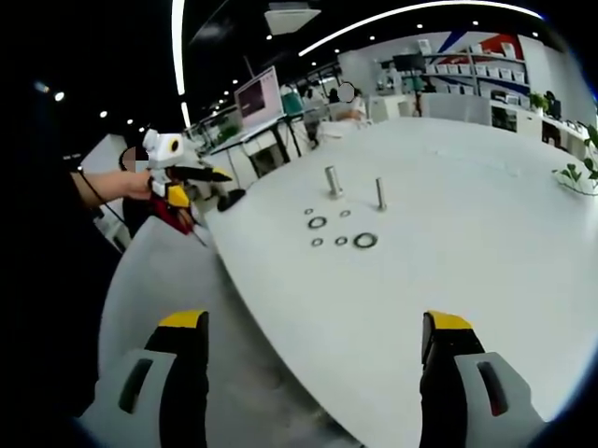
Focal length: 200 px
Estimate the distance that separates the large bolt @ 331,179 and point 273,230. Use centimetres. Format: JSON
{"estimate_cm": 15.2}
Please report the distance between the lens and the small bolt @ 381,193. Use centimetres. Format: JSON
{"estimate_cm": 30.9}
Which has the lower depth value, point 293,385 or the large bolt @ 331,179? Format: JSON
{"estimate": "point 293,385"}
Point 205,119: more than 800 centimeters from the lens or not? Format: JSON
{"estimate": false}
Is point 395,324 further back in the scene than point 320,203? Format: JSON
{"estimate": false}
Range to point 193,269 in centimetres? Format: JSON
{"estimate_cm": 32.3}
How far is point 205,119 from the small bolt @ 381,193 in centimetres? Format: JSON
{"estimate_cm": 460.2}
How much is the distance from point 320,203 to point 193,269 in centimetres? Format: JSON
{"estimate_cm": 28.8}
